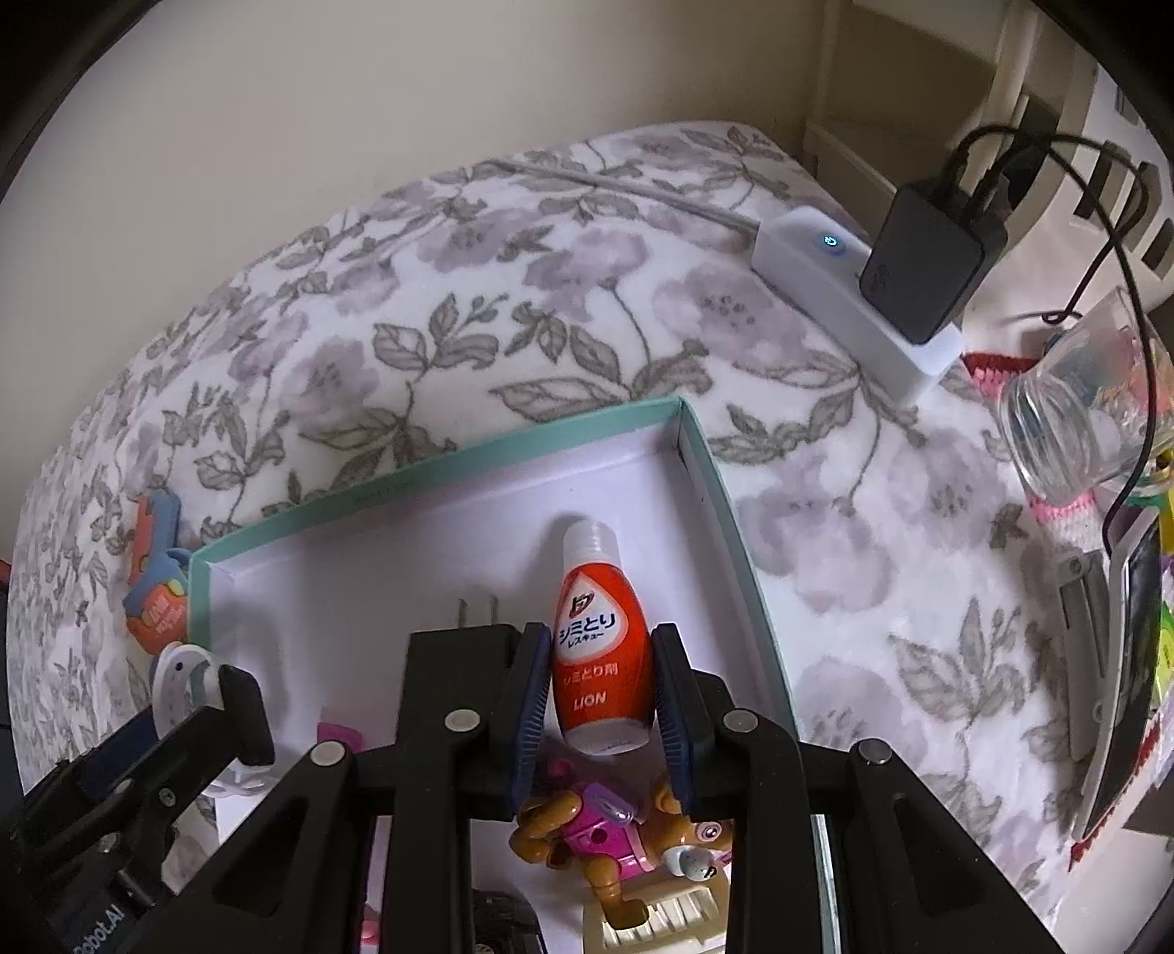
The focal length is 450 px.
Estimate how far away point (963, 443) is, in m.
0.164
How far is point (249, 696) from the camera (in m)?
0.113
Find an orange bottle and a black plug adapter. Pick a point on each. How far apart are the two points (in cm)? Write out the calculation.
Orange bottle: pixel (601, 664), depth ≈ 10.8 cm
Black plug adapter: pixel (927, 263), depth ≈ 11.6 cm
Gap across the image ≈ 18.2 cm
Depth gap = 11.6 − 10.8 = 0.8 cm
Distance = √(gap across the image² + depth gap²) = √(18.2² + 0.8²) = 18.2 cm
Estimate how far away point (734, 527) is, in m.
0.133
